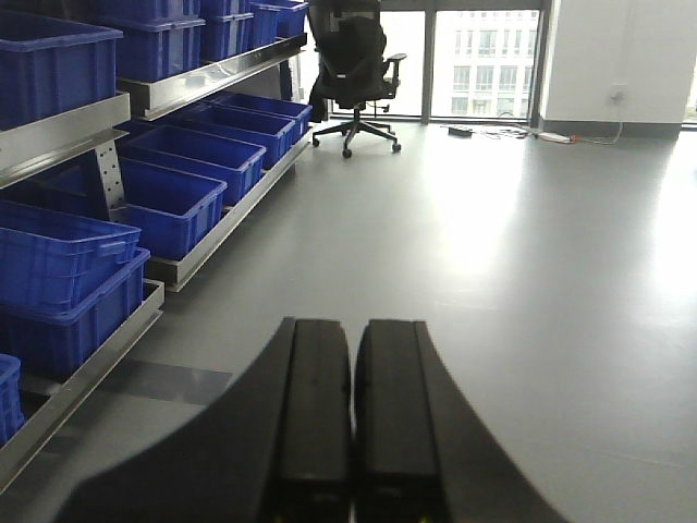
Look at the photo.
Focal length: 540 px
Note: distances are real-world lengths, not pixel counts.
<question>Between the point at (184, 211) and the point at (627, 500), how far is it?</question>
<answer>About 5.2 ft, straight-line.</answer>
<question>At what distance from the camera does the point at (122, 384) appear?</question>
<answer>The camera is 5.0 ft from the point at (122, 384).</answer>
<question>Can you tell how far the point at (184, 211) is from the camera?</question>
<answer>The point at (184, 211) sits about 6.5 ft away.</answer>
